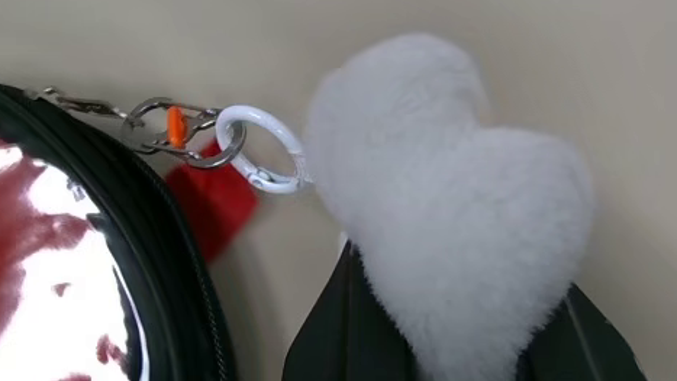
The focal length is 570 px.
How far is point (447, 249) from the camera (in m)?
0.06
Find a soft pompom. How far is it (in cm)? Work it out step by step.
Pixel: (466, 216)
Edges: (371, 285), (593, 202)
Size in the image = sqrt((593 - 371)**2 + (285 - 202)**2) = 237 px
True size ~ 2.8 cm
Depth = focal length * true size / size in the image = 570 * 2.8 / 237 = 6.7 cm
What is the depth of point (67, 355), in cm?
13.9
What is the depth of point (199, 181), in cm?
15.7
